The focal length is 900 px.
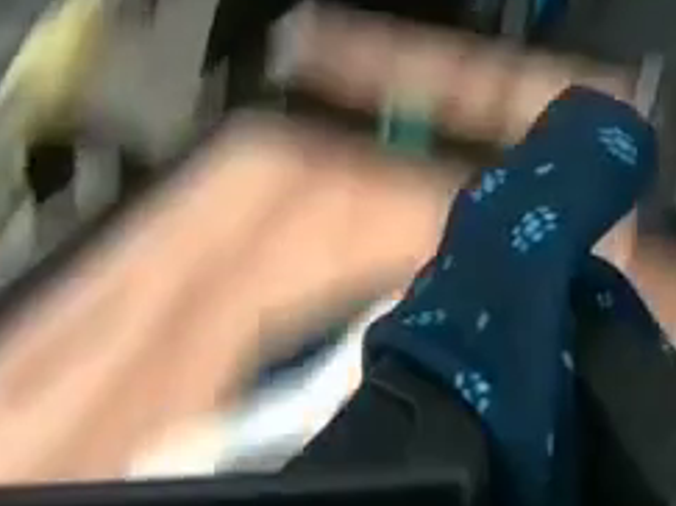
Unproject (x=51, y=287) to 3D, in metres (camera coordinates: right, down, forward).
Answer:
(-0.167, 0.019, 0.559)

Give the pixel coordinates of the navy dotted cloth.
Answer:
[535, 254]

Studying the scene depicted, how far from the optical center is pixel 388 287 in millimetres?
561

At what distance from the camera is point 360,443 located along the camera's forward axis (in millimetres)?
67

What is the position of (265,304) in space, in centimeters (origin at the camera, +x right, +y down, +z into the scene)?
(-4.1, 2.9, 55.0)

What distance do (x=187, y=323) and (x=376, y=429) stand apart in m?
0.475

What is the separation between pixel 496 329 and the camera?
0.080 metres

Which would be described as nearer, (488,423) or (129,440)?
(488,423)

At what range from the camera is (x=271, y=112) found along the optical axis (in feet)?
2.371

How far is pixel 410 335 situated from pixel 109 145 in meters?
0.590

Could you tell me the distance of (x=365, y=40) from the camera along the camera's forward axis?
2.707 feet

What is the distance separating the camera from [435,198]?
637 mm

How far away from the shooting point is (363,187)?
64.6 centimetres

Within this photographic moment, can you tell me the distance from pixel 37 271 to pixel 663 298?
38.2 centimetres

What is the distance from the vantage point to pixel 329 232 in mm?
607

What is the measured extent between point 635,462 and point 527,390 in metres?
0.011
